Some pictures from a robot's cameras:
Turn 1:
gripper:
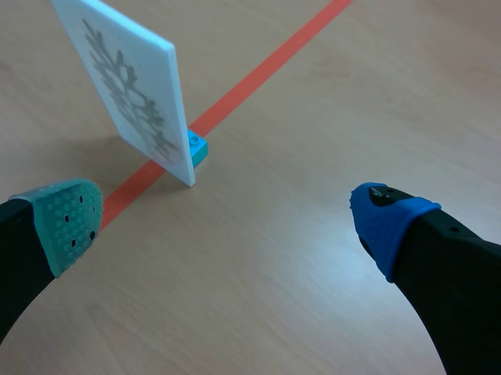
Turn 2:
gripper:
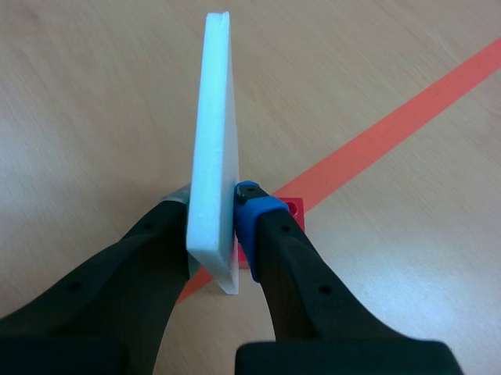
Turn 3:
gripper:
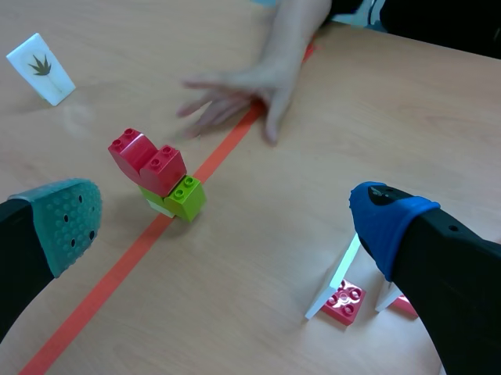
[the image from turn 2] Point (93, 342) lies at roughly four centimetres from the camera.
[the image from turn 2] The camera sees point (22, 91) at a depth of nineteen centimetres.
